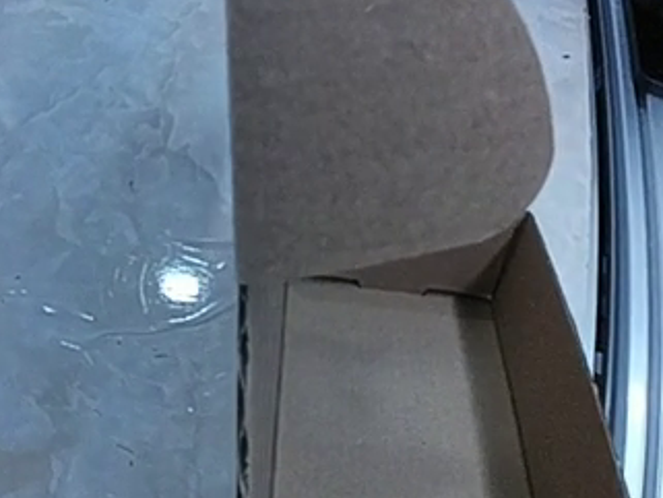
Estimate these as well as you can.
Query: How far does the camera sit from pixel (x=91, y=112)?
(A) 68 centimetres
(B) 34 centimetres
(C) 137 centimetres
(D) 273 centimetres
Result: B
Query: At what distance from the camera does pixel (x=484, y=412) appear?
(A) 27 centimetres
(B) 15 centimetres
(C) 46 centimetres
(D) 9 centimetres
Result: A
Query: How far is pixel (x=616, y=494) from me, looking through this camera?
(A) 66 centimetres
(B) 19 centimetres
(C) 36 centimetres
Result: B
